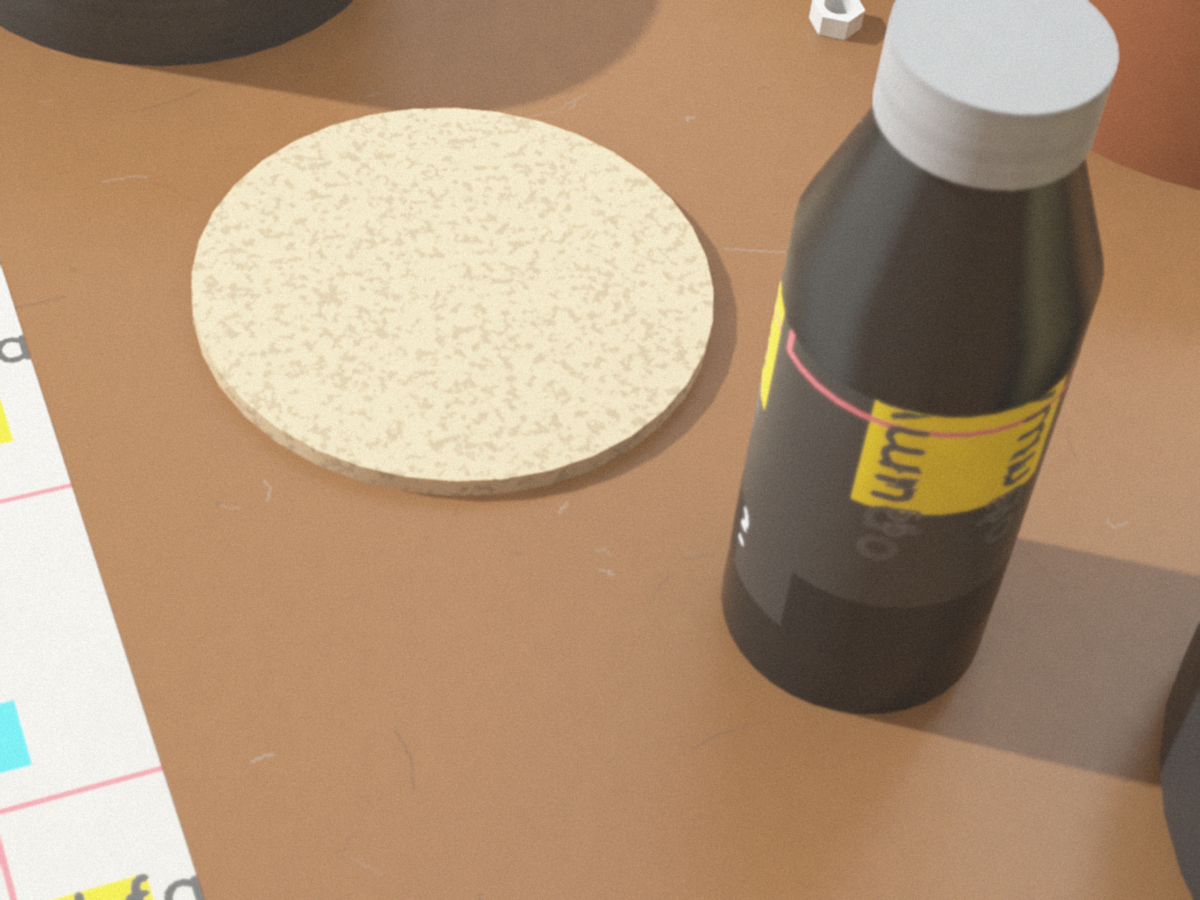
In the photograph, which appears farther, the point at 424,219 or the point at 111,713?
the point at 424,219

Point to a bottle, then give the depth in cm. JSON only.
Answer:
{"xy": [921, 354], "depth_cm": 32.6}

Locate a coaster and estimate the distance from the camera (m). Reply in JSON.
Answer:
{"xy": [452, 301], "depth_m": 0.437}

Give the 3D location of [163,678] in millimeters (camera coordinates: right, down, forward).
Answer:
(-70, 36, 383)

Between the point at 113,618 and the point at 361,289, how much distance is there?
0.08 m

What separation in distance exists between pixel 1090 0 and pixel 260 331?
17.3 centimetres

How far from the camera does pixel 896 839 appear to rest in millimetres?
374

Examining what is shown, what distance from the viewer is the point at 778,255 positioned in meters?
0.46

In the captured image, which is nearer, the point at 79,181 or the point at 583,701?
the point at 583,701

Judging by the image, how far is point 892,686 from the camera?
38.4 cm

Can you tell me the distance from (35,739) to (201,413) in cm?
7.2

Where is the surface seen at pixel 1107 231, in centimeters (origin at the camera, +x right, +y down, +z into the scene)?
(9.9, -4.3, 46.9)

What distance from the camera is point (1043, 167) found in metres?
0.31

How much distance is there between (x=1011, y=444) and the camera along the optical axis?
343 millimetres

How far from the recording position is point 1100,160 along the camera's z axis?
19.02 inches

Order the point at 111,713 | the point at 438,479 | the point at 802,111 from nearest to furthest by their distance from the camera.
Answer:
the point at 111,713 → the point at 438,479 → the point at 802,111

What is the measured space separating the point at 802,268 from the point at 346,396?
0.371ft

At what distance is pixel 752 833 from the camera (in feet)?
1.22

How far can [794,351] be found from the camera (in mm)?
344
